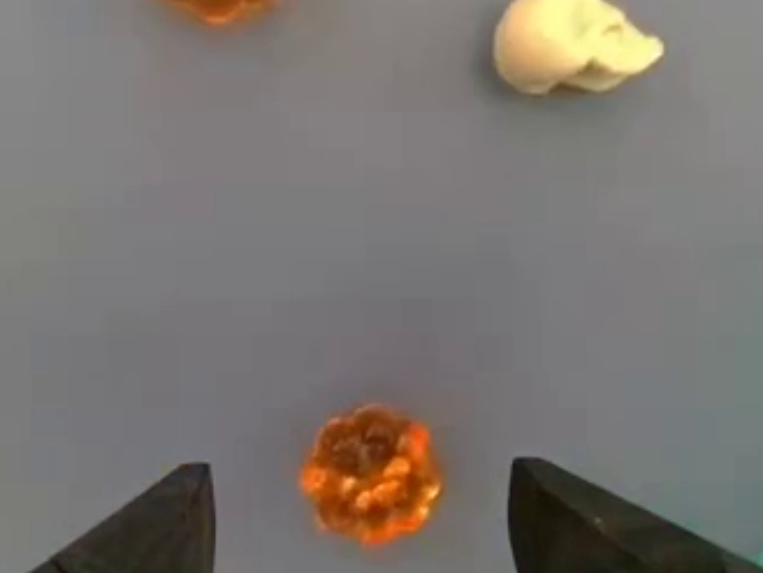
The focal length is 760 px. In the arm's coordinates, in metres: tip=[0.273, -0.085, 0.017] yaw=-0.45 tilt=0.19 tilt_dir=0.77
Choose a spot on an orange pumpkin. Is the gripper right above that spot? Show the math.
Orange pumpkin: at (372, 474)
Where the gripper would land: (340, 466)
Offset right in the image ≈ 0.005 m
Offset up in the image ≈ -0.001 m
Image right, in the arm's axes = (cos(yaw), sin(yaw)) = (cos(-0.45), sin(-0.45)) = (0.900, -0.435)
Image up, in the arm's axes = (-sin(yaw), cos(yaw)) = (0.435, 0.900)
Move = offset right × image right + offset up × image up = 0.005 × (0.900, -0.435) + (-0.001) × (0.435, 0.900) = (0.004, -0.003) m
New position = tip + move = (0.273, -0.085) + (0.004, -0.003) = (0.277, -0.088) m
Length of the move = √(0.004² + (-0.003)²) = 0.005 m
Lined up (within 0.02 m)? 0.005 < 0.02, so yes
